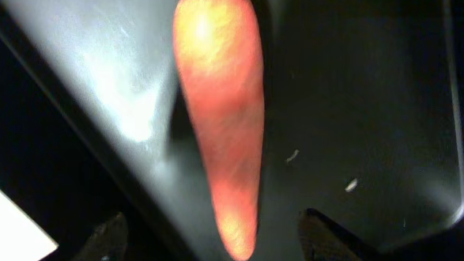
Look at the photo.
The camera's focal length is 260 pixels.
How far must the end effector move forward until its tips are level with the carrot seen at [216, 36]? Use cm.
=> 2.6 cm
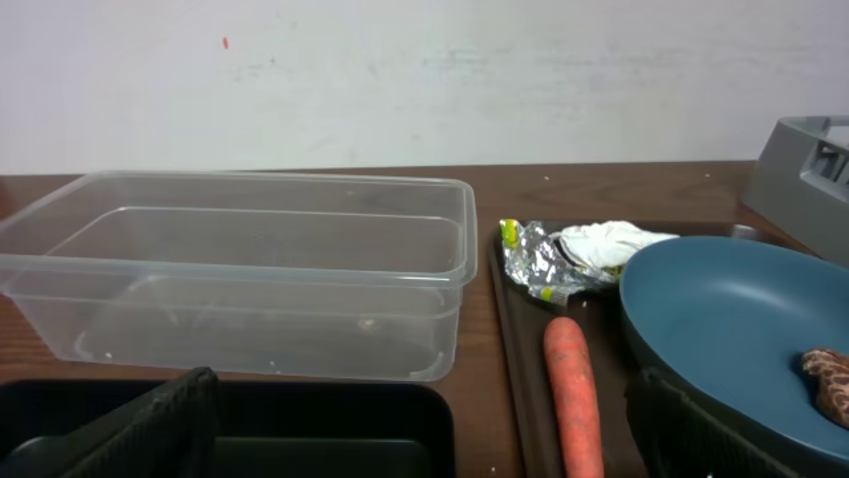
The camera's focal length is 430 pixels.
How far must the end effector move forward until its tips are level with the carrot seen at [564, 344]? Use cm.
=> 15.9 cm
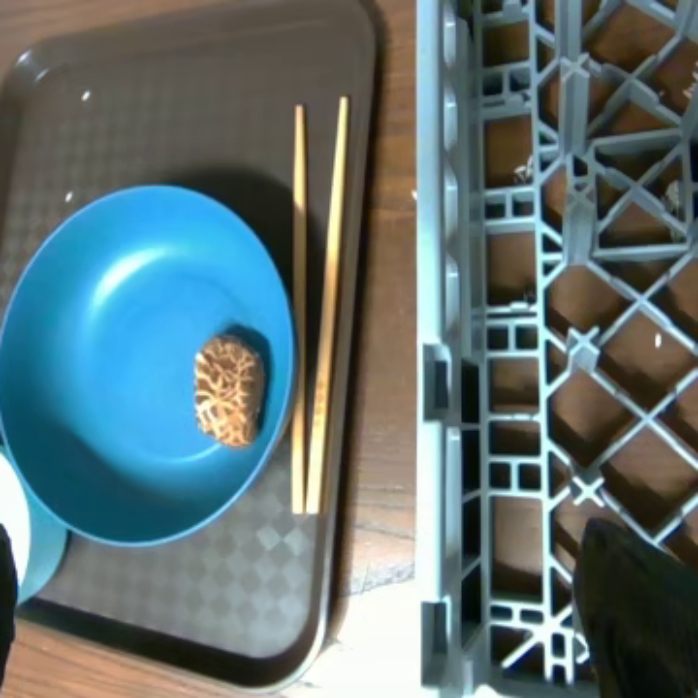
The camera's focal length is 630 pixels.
How far must the end effector move forward until its tips are level with the brown food scrap seen at [225, 361]? Use cm.
=> 25.0 cm
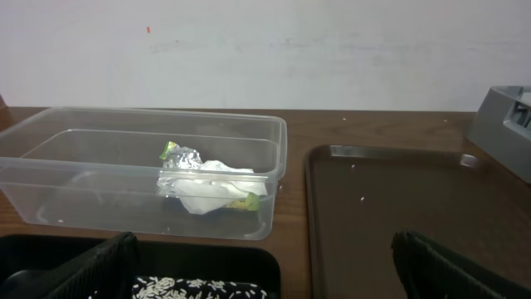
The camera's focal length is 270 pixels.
How far must the end effector move forward until its tips are level with the black tray seen at [31, 253]? Use cm.
=> 11.7 cm
